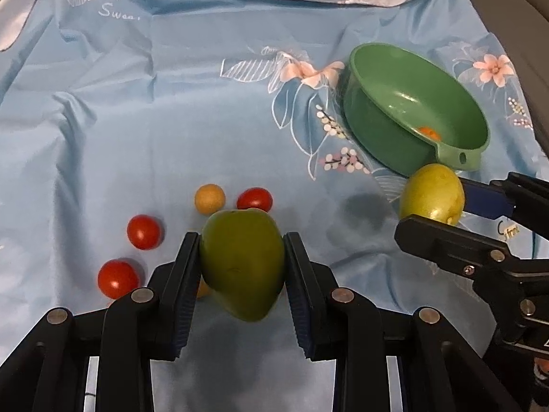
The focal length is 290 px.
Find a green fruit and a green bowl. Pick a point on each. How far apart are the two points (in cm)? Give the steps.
Green fruit: at (242, 252), depth ≈ 9.7 cm
Green bowl: at (395, 93), depth ≈ 39.3 cm
Difference across the image ≈ 26.7 cm
Depth difference = 39.3 - 9.7 = 29.6 cm
Total distance = sqrt(difference across the image^2 + depth difference^2) = sqrt(26.7^2 + 29.6^2) = 39.9 cm
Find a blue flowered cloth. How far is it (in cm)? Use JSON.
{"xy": [115, 88], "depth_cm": 31.2}
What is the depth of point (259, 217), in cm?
10.9
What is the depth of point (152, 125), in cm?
31.4
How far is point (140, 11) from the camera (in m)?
0.50
